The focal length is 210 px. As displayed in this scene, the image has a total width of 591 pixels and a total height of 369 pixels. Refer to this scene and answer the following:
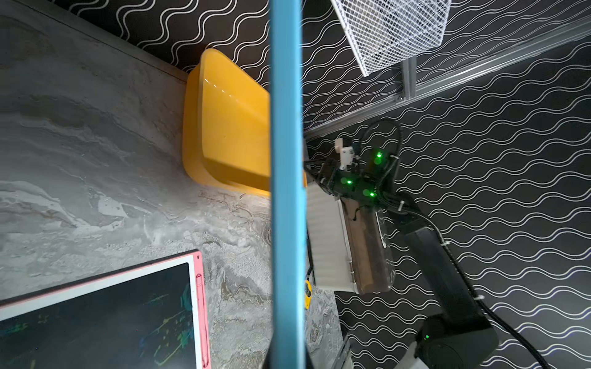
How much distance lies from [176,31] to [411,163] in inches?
27.92

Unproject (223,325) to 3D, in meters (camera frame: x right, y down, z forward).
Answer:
(-0.119, 0.246, 0.359)

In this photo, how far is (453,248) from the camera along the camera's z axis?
614 millimetres

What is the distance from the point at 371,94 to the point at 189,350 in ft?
2.42

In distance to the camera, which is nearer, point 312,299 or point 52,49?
point 52,49

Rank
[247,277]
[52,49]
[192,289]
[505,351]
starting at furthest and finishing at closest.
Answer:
[505,351] > [247,277] > [192,289] > [52,49]

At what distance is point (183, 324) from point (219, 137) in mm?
294

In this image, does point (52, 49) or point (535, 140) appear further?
point (535, 140)

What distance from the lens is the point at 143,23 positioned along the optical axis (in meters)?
0.32

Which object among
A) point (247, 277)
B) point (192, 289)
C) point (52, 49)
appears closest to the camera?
point (52, 49)

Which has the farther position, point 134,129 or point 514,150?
point 514,150

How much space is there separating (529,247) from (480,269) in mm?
123

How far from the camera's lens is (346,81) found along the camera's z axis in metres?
0.59

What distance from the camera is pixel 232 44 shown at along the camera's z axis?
0.40 meters

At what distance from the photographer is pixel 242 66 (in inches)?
17.84

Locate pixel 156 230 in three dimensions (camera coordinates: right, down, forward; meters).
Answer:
(-0.188, 0.072, 0.287)

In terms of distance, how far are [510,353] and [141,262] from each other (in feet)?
2.86

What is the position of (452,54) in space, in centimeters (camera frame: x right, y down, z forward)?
(43.1, -30.2, 55.1)

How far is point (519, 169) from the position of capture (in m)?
0.56

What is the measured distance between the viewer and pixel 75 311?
0.699 feet

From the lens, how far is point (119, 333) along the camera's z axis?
0.24 metres

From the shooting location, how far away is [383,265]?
1.848 ft

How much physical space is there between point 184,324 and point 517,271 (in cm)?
79.0
